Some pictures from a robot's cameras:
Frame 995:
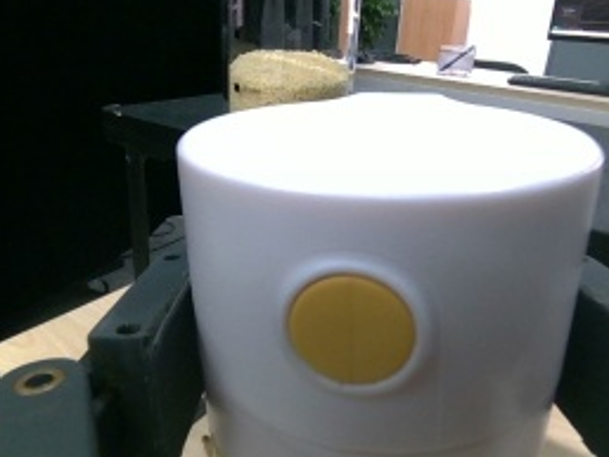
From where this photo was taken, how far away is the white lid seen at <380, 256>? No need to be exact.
about 56 millimetres

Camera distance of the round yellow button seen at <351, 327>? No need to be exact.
about 60 millimetres

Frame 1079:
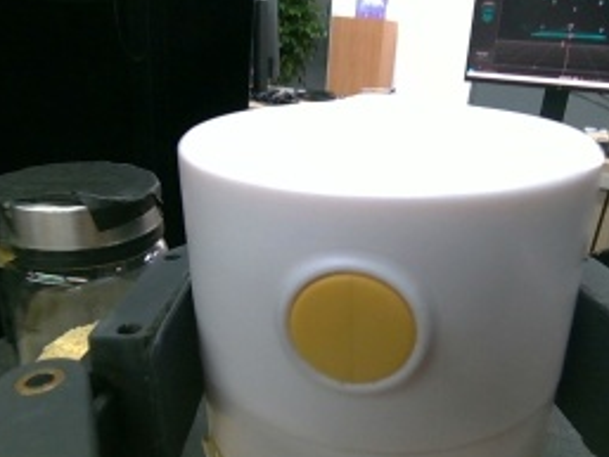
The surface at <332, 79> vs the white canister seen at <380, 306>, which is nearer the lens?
the white canister seen at <380, 306>

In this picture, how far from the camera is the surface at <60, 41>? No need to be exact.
about 1340 millimetres

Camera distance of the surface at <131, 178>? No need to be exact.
about 189 millimetres

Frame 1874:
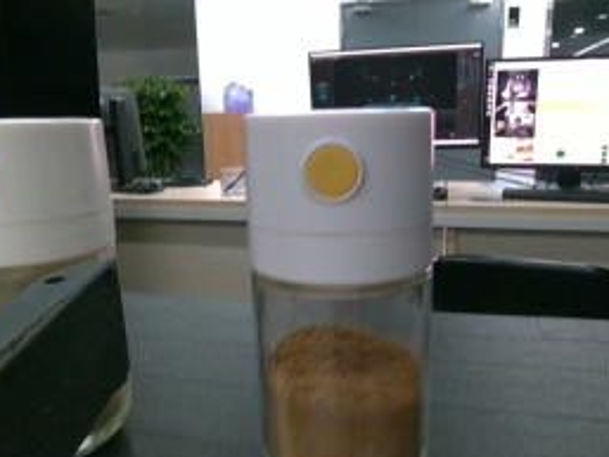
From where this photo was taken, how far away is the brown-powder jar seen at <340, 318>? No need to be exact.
about 146 millimetres

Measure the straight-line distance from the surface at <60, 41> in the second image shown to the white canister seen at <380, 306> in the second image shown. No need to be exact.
about 1507 millimetres

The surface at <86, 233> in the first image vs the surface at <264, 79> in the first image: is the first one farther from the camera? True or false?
true

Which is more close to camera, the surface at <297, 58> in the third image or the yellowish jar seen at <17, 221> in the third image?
the yellowish jar seen at <17, 221> in the third image

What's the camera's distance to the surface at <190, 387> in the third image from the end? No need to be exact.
about 83 millimetres

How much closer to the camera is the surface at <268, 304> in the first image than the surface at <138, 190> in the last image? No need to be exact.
1832 millimetres

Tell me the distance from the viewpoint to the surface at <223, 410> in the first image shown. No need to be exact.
about 77 millimetres

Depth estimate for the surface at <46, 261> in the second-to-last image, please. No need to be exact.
about 162 millimetres

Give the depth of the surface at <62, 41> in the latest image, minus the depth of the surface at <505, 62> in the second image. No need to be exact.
-230 millimetres

